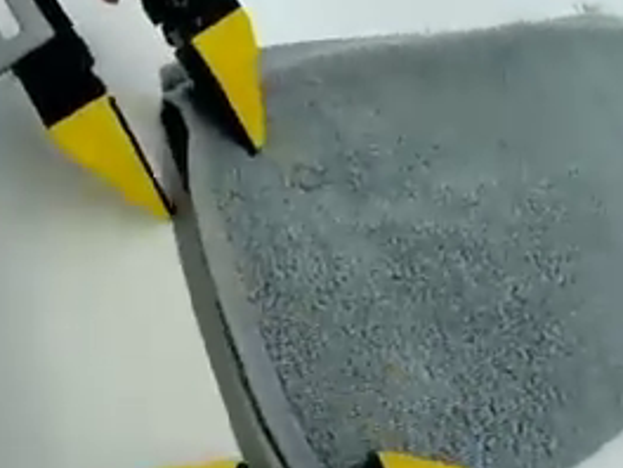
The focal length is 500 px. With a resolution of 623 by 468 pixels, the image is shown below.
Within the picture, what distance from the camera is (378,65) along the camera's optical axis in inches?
7.65

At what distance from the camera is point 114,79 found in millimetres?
193

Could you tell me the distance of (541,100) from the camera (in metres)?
0.197

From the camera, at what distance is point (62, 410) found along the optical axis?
127 millimetres

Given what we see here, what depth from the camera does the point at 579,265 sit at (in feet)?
0.527

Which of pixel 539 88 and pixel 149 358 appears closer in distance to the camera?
pixel 149 358

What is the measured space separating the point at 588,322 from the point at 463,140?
3.21 inches

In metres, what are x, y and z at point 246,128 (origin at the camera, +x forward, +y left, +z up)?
(0.165, 0.022, 0.035)

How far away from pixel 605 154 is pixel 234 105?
0.509 ft

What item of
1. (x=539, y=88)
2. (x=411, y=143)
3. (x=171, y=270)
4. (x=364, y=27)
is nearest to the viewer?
(x=171, y=270)

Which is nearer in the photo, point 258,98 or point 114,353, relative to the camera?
point 114,353

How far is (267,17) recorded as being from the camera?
222mm

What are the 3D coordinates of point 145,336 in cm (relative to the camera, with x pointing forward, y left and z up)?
(14.1, 4.9, -3.1)

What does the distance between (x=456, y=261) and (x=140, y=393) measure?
105 mm

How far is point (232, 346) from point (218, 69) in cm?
8.7

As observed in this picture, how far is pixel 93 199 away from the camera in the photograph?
0.534 feet

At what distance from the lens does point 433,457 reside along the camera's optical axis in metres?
0.125

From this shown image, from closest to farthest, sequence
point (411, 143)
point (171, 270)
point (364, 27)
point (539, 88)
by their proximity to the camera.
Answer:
point (171, 270)
point (411, 143)
point (539, 88)
point (364, 27)

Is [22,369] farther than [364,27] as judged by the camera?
No

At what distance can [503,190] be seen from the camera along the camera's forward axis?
173 millimetres

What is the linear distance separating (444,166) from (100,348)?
13.2 centimetres

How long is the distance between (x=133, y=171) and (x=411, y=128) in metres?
0.101

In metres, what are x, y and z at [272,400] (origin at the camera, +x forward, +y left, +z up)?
(0.129, 0.010, -0.045)
